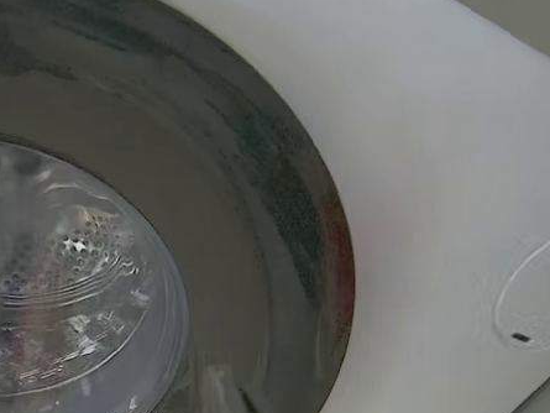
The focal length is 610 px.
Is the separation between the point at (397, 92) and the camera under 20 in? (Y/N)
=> Y.
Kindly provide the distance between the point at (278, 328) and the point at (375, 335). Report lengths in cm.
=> Somewhere around 9.0 cm.
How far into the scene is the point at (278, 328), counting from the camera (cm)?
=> Its depth is about 35.2 cm.
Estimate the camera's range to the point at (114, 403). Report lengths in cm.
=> Around 41.7 cm.
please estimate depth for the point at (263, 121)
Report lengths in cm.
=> Maybe 28.2 cm.
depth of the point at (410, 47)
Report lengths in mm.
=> 331 mm.
